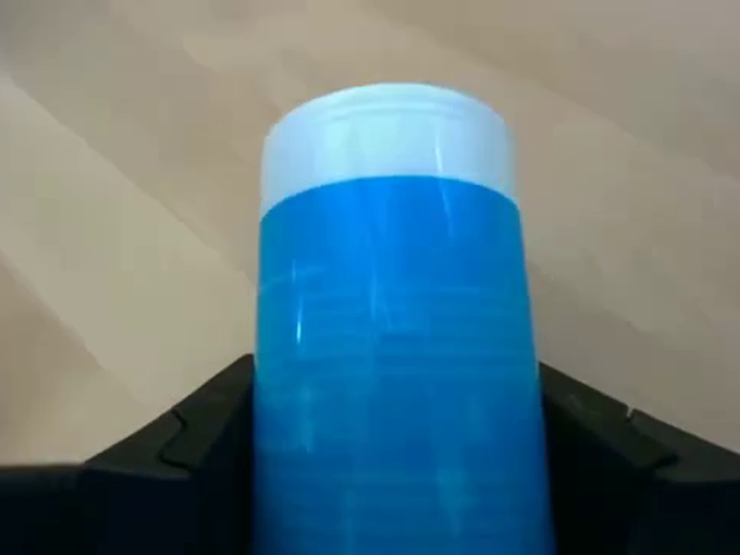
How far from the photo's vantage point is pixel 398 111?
78mm

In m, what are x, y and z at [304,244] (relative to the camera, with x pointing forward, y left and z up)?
(0.075, 0.010, 0.005)

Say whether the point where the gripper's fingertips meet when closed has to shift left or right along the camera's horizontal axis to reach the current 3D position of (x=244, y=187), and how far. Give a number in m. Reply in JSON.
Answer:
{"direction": "left", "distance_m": 0.040}

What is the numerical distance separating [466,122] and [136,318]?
0.104 m

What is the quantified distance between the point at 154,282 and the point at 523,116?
0.114m

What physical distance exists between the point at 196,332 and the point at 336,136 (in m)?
0.077

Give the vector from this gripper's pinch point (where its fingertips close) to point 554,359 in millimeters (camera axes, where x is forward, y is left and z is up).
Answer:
(7, -40, 1)

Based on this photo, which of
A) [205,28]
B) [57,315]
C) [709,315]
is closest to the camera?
[709,315]

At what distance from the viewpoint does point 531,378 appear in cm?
7.5

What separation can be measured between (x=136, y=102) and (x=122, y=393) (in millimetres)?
101

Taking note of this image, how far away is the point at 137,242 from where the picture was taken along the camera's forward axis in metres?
0.145

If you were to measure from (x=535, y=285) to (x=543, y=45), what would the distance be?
3.00 inches

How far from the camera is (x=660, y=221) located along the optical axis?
125 mm

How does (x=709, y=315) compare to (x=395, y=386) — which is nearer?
(x=395, y=386)

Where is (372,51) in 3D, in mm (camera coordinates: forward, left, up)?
(159, 0, 72)

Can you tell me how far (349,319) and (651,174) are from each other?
10.0cm

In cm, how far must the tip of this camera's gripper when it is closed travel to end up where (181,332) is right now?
5.8

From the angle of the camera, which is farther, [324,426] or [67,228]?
[67,228]

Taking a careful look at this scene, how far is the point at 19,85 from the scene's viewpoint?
0.180 meters

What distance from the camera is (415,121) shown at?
0.254 feet

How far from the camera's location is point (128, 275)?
14.1 centimetres

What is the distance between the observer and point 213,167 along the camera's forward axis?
5.95 inches

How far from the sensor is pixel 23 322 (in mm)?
140

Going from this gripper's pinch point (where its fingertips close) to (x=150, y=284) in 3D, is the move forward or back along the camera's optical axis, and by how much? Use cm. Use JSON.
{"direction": "forward", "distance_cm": 2.9}

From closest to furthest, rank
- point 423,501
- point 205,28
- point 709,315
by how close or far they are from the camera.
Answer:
1. point 423,501
2. point 709,315
3. point 205,28

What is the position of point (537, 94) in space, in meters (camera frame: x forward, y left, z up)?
(0.144, -0.047, 0.051)
